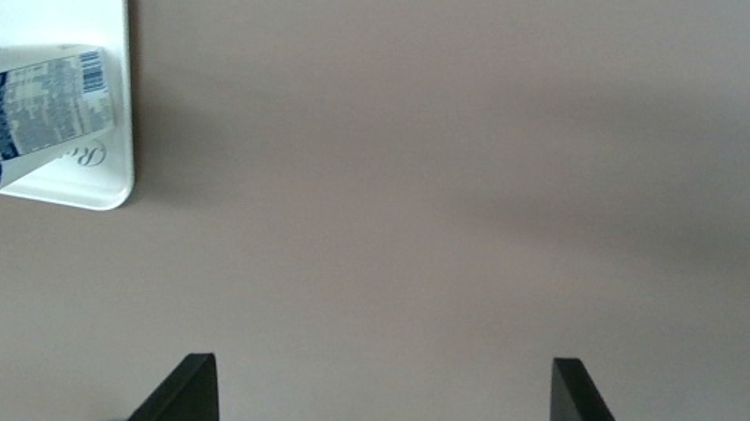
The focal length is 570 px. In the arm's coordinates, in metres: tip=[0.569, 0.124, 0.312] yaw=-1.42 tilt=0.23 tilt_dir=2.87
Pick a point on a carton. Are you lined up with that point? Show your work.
Carton: at (28, 110)
Where the gripper would land: (446, 117)
Offset right in the picture ≈ -0.288 m
Offset up in the picture ≈ 0.023 m
Picture right, in the arm's axes = (cos(yaw), sin(yaw)) = (cos(-1.42), sin(-1.42)) = (0.150, -0.989)
Picture up, in the arm's axes = (-sin(yaw), cos(yaw)) = (0.989, 0.150)
Move = offset right * picture right + offset up * picture up = -0.288 * (0.150, -0.989) + 0.023 * (0.989, 0.150) = (-0.020, 0.288) m
Target = tip + move = (0.569, 0.124) + (-0.020, 0.288) = (0.549, 0.412) m
Distance to move = sqrt((-0.020)^2 + 0.288^2) = 0.289 m
Lined up (within 0.02 m)? 0.289 >= 0.02, so no
